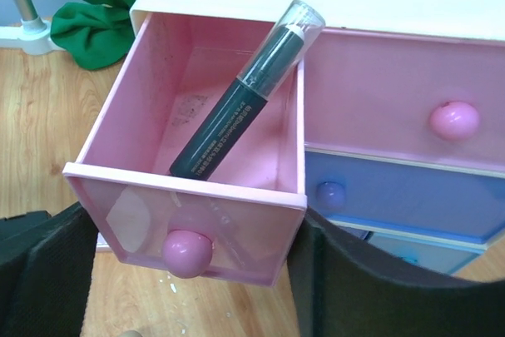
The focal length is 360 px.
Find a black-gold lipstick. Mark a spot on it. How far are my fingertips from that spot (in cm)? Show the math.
Where the fingertips would meet: at (193, 204), depth ≈ 14.9 cm
Black-gold lipstick: at (298, 27), depth ≈ 13.7 cm
Ahead = object depth − fingertip depth = 13.7 − 14.9 = -1.2 cm
Right of the fingertips ≈ 4.1 cm
Down from the fingertips ≈ -7.0 cm
Distance = √(ahead² + right² + down²) = √((-1.2)² + 4.1² + (-7.0)²) = 8.2 cm
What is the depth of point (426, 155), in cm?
19.4
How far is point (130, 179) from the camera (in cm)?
10.8
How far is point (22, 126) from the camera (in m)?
0.46
